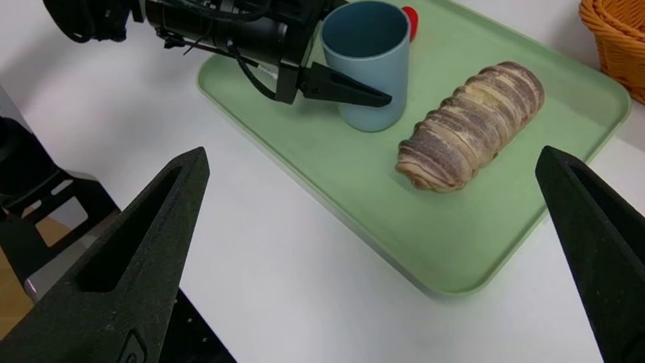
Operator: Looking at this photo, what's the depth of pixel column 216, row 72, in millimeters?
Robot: 499 mm
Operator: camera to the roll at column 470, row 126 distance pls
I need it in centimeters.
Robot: 36 cm
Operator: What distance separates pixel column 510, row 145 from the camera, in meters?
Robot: 0.39 m
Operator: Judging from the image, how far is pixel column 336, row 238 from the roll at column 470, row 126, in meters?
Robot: 0.15 m
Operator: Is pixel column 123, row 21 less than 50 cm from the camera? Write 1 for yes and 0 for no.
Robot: 1
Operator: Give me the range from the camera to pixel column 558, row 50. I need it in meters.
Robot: 0.43 m
